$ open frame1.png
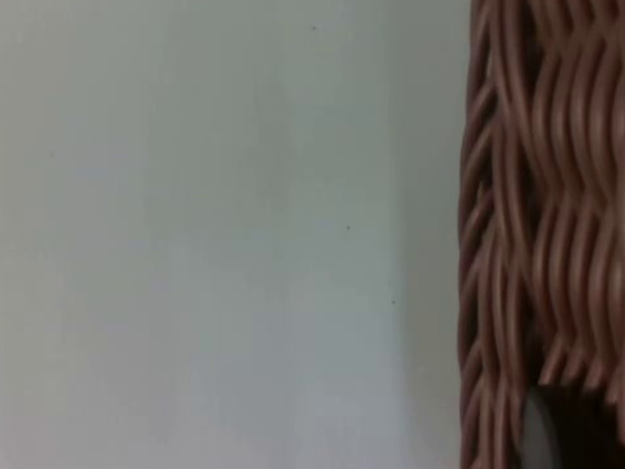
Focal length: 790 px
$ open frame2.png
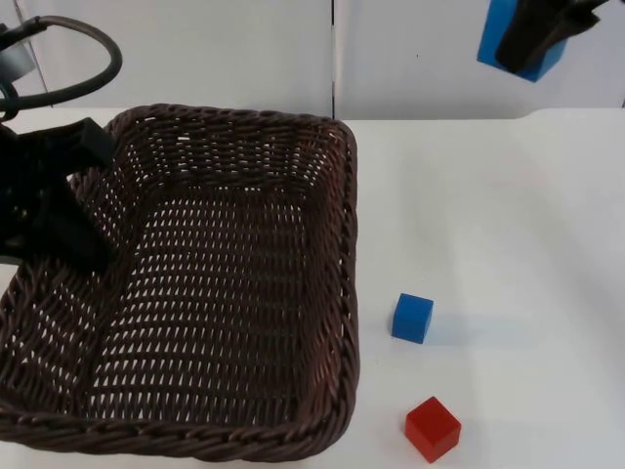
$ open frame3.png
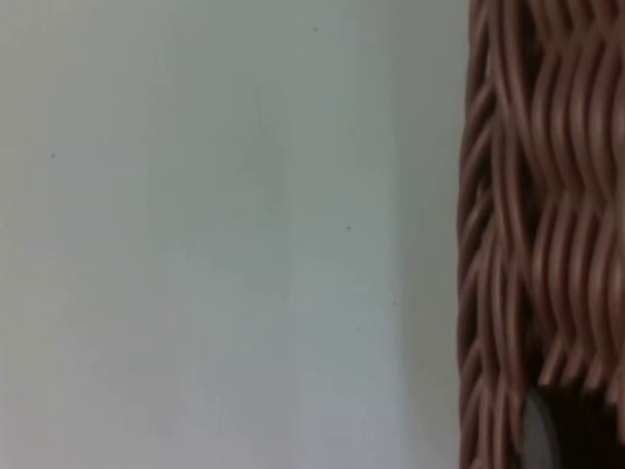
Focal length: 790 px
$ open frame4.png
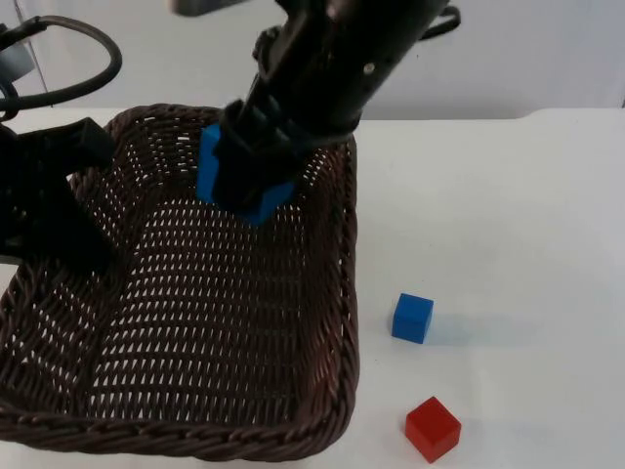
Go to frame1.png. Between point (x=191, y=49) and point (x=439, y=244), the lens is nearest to point (x=191, y=49).
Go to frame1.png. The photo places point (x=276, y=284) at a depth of 26.0 cm.
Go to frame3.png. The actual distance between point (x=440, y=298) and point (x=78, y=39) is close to 15.2 cm.
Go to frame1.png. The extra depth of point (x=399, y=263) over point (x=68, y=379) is 4.7 cm.
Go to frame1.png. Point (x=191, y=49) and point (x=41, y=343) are 9.7 cm apart.
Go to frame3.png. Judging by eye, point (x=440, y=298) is 28.9 cm from the camera.
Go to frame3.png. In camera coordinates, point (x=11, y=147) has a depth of 21.9 cm.
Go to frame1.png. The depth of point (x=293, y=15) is 25.3 cm.
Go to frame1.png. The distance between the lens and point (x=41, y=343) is 22.8 cm.
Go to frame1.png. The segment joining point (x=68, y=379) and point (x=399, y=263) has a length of 11.7 cm.
